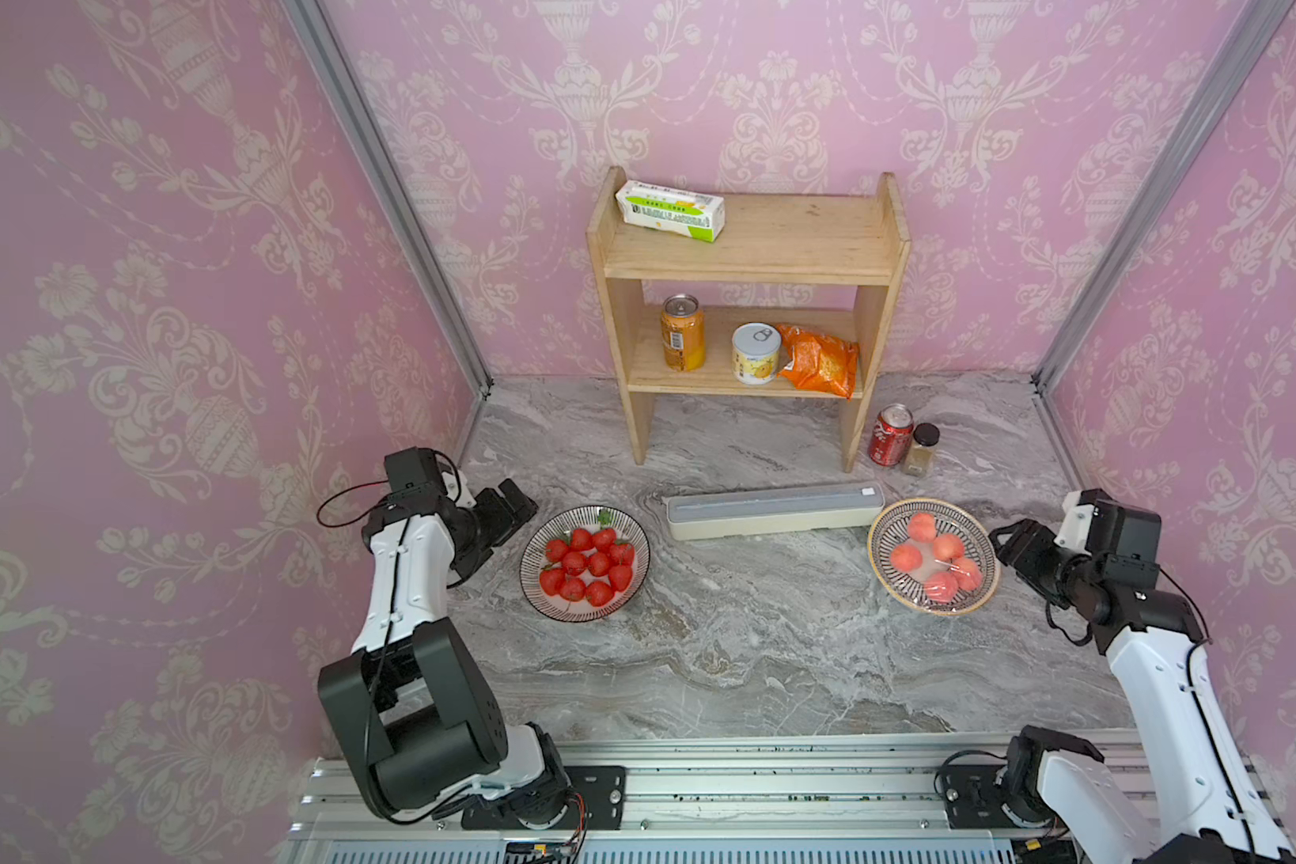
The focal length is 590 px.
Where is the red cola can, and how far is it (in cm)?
(890, 438), 102.1 cm
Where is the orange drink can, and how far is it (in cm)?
(682, 323), 86.2 cm
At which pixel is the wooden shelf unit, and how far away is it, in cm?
(752, 295), 110.5 cm
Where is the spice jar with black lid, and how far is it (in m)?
(919, 463), 1.044 m
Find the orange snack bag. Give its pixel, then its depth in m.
(817, 361), 0.891 m
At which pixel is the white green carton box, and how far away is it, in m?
(699, 215), 0.773 m
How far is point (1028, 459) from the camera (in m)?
1.11
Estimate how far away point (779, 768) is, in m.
0.79
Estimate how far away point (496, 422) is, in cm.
116.6
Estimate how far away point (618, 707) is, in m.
0.83
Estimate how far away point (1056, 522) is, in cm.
101.2
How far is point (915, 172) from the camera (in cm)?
92.2
